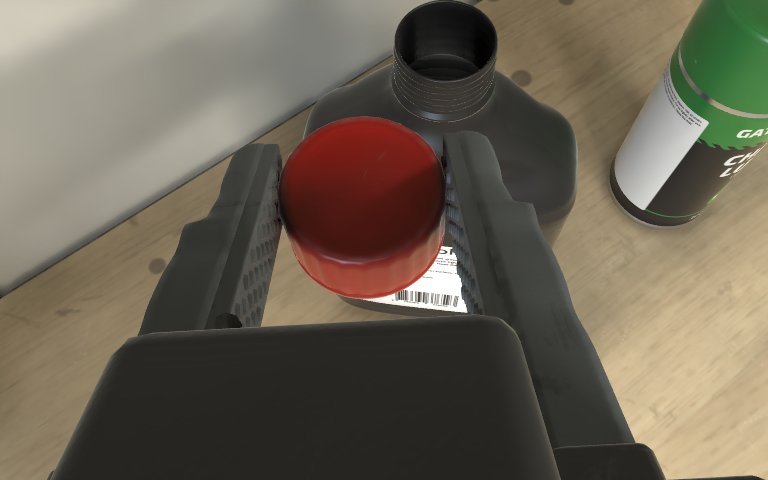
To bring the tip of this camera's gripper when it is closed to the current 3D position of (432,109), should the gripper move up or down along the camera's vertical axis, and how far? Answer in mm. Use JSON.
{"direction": "up", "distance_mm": 25}

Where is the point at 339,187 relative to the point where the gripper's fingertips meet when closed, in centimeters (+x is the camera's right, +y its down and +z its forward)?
(-0.5, 0.6, -1.7)

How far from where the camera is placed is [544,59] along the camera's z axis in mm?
481

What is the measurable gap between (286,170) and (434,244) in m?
0.038

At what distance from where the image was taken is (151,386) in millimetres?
46

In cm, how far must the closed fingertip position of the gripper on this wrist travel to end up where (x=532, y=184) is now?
10.7

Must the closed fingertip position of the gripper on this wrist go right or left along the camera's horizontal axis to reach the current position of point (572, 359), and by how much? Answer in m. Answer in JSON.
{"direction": "right", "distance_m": 0.031}

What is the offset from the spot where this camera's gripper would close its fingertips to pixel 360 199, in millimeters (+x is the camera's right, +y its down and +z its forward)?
(0, 9, -18)

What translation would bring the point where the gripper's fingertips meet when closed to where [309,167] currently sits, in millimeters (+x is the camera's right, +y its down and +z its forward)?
(-12, 1, -14)

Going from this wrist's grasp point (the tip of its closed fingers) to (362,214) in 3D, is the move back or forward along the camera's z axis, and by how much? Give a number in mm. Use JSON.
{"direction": "back", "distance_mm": 19}

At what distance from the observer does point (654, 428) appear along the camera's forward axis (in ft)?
1.243

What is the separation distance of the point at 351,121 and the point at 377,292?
0.041 metres

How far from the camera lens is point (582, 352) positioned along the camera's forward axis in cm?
9.3

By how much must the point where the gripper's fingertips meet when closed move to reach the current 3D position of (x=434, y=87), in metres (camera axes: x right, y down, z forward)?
(0.021, -0.030, 0.043)

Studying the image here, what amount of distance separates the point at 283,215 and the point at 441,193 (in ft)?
0.117

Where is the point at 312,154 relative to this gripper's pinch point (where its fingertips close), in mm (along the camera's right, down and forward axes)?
(-11, -2, -13)

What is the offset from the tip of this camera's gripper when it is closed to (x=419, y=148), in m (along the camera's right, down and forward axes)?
(0.013, -0.003, -0.014)

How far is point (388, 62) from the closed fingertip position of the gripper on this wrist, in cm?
33.6

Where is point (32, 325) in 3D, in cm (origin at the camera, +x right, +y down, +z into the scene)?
(-21.8, 5.3, 41.6)

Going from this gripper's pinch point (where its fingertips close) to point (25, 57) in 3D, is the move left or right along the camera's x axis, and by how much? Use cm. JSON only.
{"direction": "left", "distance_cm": 16.2}
